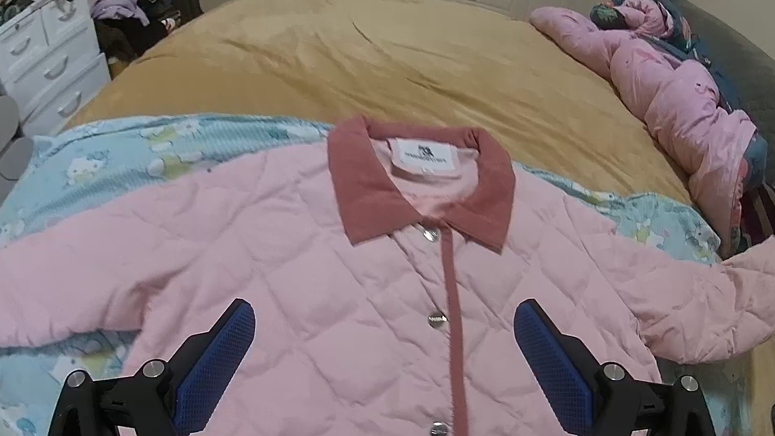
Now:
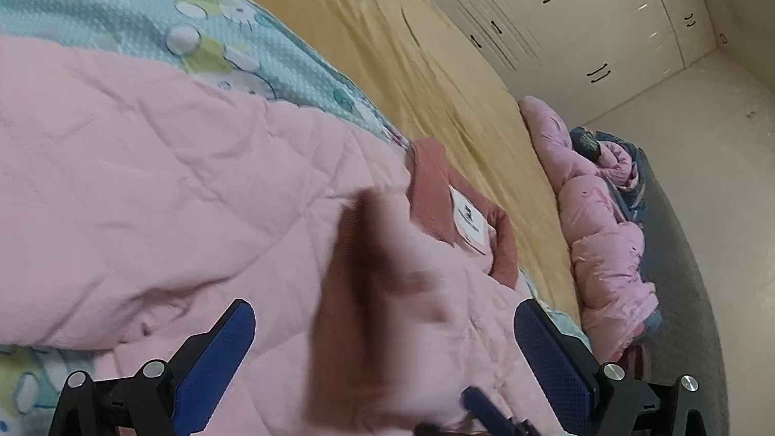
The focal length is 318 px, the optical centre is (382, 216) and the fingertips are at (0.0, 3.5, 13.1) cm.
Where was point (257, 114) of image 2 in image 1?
[196, 182]
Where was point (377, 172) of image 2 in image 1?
[292, 169]
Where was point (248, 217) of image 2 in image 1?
[195, 238]
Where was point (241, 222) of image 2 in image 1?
[191, 242]
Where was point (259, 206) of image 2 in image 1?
[201, 229]
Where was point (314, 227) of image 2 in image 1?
[242, 227]
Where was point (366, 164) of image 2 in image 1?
[282, 169]
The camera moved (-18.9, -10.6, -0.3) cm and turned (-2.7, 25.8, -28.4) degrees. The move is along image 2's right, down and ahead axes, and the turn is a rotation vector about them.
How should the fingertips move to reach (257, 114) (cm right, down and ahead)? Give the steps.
Match in image 1: (196, 182)
Lens distortion: too large to triangulate
Depth by eye ≈ 20.2 cm
Right of the camera ≈ -8.8 cm
Down from the camera ≈ -7.1 cm
From the fingertips = (right, down, depth) - fingertips = (-8.8, -7.1, 20.2) - (0.0, 3.5, 13.1) = (-8.8, -10.6, 7.1) cm
Would closing now pinch that exact spot? no
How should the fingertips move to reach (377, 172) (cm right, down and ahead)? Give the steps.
Match in image 1: (292, 169)
Lens distortion: small
With the camera's turn undone = (292, 169) rotated by (2.7, -25.8, 28.4) degrees = (157, 52)
Shift in x = 157 - 377 = -220 px
Pixels from centre = 157 - 382 = -225 px
Depth = (focal length × move right - pixels from centre × move ahead) / shift = (318 × (-18.9) - (-225) × (-0.3)) / (-220) = (-6010.2 - 67.5) / (-220) = -6077.7 / (-220) = 27.6 cm
Right of the camera = (x - centre x) × depth / focal length = (377 - 382) × 27.6 / 318 = -0.4 cm
Down from the camera = (y - centre y) × depth / focal length = (172 - 216) × 27.6 / 318 = -3.8 cm
From the fingertips = (right, down, depth) - fingertips = (-0.4, -3.8, 27.6) - (0.0, 3.5, 13.1) = (-0.4, -7.3, 14.5) cm
Would closing now pinch that exact spot? no
